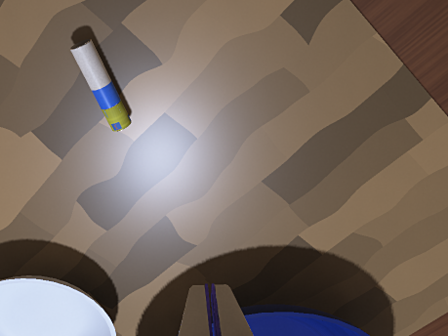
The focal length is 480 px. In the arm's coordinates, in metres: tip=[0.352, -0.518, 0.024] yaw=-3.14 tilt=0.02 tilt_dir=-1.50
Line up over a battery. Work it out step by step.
Battery: at (101, 84)
Where the gripper would land: (192, 125)
Error right in the picture ≈ -0.043 m
Error up in the picture ≈ 0.026 m
Picture right, in the arm's axes = (cos(yaw), sin(yaw)) = (cos(-3.14), sin(-3.14)) = (-1.000, -0.002)
Picture up, in the arm's axes = (-sin(yaw), cos(yaw)) = (0.002, -1.000)
Move = error right × picture right + error up × picture up = -0.043 × (-1.000, -0.002) + 0.026 × (0.002, -1.000) = (0.043, -0.026) m
Goal = tip + move = (0.352, -0.518) + (0.043, -0.026) = (0.395, -0.544) m
Distance to move = √(0.043² + (-0.026)²) = 0.050 m
Already lined up (within 0.02 m)? 0.050 ≥ 0.02, so no
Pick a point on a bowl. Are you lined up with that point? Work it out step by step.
Bowl: at (34, 333)
Where the gripper would land: (192, 125)
Error right in the picture ≈ -0.102 m
Error up in the picture ≈ -0.143 m
Picture right, in the arm's axes = (cos(yaw), sin(yaw)) = (cos(-3.14), sin(-3.14)) = (-1.000, -0.002)
Picture up, in the arm's axes = (-sin(yaw), cos(yaw)) = (0.002, -1.000)
Move = error right × picture right + error up × picture up = -0.102 × (-1.000, -0.002) + (-0.143) × (0.002, -1.000) = (0.102, 0.143) m
Goal = tip + move = (0.352, -0.518) + (0.102, 0.143) = (0.454, -0.375) m
Distance to move = √(0.102² + 0.143²) = 0.176 m
Lined up (within 0.02 m)? 0.176 ≥ 0.02, so no
